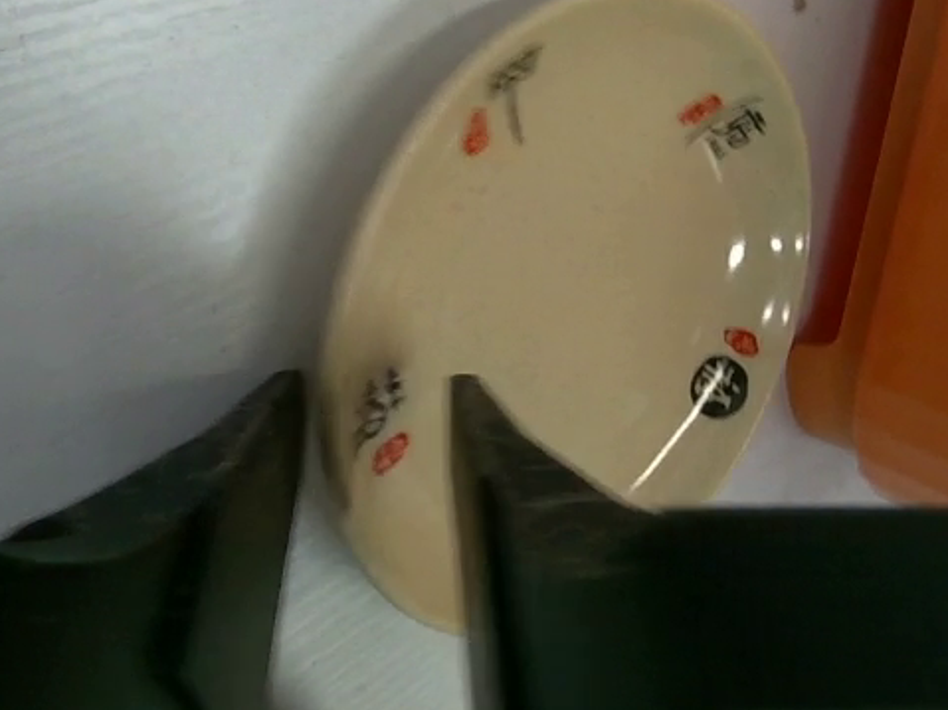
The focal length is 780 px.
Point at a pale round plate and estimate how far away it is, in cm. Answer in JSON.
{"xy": [580, 236], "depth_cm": 18.1}
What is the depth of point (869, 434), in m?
0.244
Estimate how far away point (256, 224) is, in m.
0.135
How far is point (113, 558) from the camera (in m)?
0.061
